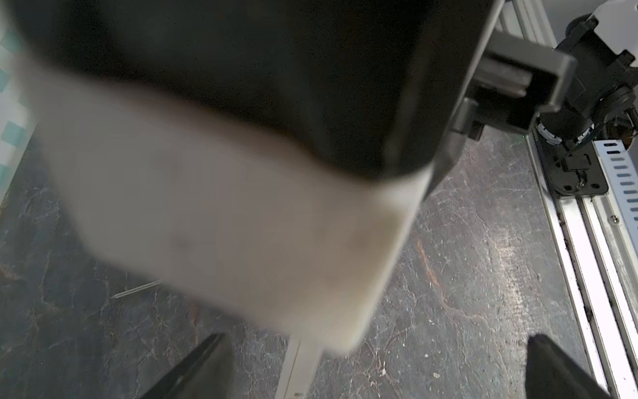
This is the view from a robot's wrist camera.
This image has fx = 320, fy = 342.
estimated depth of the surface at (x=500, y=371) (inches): 13
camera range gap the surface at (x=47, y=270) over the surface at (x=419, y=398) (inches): 5
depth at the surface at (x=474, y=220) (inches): 15
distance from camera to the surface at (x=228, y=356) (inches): 4
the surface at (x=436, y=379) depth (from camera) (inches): 13
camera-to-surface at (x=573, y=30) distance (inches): 12
